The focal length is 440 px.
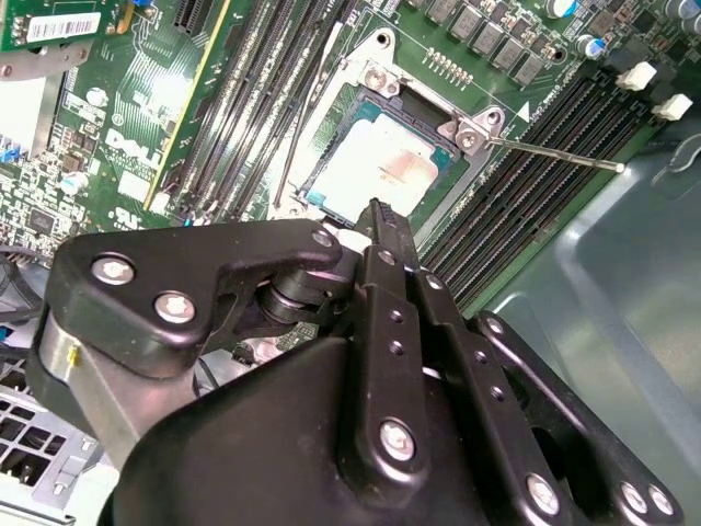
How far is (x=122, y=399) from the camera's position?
0.216 ft

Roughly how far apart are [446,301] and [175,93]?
14.6 centimetres

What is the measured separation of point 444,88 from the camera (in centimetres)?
18.0

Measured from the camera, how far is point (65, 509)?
0.21 m

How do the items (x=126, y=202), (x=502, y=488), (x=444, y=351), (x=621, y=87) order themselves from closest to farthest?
(x=502, y=488), (x=444, y=351), (x=621, y=87), (x=126, y=202)

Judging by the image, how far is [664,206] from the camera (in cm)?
17.0

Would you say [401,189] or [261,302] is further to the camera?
[401,189]

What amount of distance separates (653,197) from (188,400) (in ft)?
0.63

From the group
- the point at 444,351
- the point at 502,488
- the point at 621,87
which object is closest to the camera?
the point at 502,488

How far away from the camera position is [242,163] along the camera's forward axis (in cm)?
19.8

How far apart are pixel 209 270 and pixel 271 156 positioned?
0.12 m

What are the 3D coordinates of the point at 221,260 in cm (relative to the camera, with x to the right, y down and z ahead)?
(-2.6, 0.0, 9.0)

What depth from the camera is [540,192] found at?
19.6 centimetres

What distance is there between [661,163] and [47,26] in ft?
0.74

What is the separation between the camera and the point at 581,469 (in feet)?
0.30

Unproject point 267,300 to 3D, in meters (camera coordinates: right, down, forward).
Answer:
(-0.021, 0.011, 0.112)

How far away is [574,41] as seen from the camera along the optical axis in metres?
0.17

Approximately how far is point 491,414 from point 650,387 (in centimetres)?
9.4

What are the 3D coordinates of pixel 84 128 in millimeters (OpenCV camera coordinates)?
(-120, -60, 196)

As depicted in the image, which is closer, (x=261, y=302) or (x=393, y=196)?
(x=261, y=302)

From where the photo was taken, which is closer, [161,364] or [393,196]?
[161,364]

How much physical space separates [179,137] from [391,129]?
0.280ft

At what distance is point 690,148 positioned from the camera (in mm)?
167
